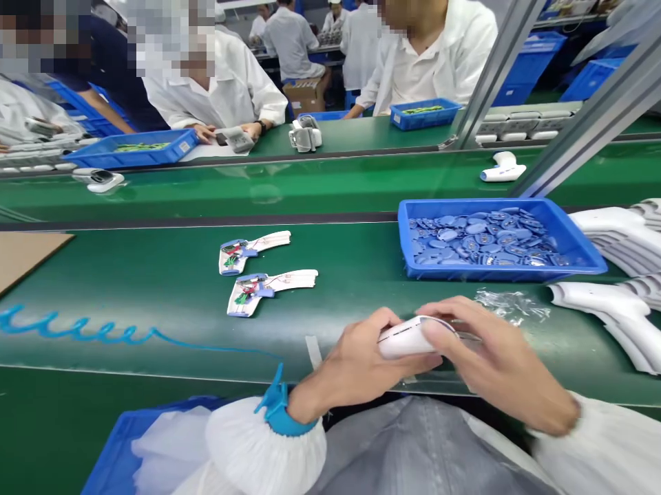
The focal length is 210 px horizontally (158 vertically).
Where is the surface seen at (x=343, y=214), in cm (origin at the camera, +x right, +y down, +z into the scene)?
(3.2, -10.0, 49.4)

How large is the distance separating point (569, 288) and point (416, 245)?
0.705 feet

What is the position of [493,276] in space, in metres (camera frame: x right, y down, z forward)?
(0.250, 0.059, 0.321)

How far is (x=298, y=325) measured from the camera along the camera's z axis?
329mm

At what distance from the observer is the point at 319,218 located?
0.487m

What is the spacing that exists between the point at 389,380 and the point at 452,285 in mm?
213

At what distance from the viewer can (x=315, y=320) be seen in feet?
1.084

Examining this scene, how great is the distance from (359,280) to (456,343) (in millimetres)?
204

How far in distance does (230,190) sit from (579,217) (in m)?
1.219

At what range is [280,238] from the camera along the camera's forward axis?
1.455 ft

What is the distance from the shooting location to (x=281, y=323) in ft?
1.096

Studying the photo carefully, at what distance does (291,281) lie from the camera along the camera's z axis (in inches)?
14.53

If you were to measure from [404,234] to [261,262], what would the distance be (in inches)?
10.68

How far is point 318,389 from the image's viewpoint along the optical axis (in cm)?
20.2

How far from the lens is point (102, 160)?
72.5cm

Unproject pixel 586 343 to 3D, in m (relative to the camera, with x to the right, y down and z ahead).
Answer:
(0.334, 0.166, 0.272)

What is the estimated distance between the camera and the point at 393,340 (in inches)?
9.04
